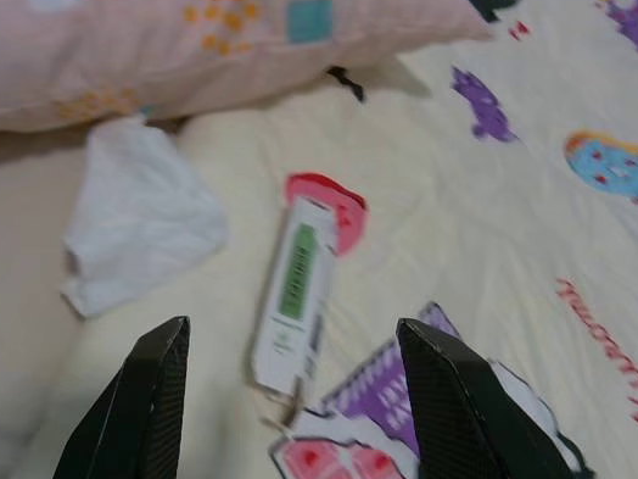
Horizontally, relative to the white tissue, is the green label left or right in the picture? Right.
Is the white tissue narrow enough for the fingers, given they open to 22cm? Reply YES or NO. YES.
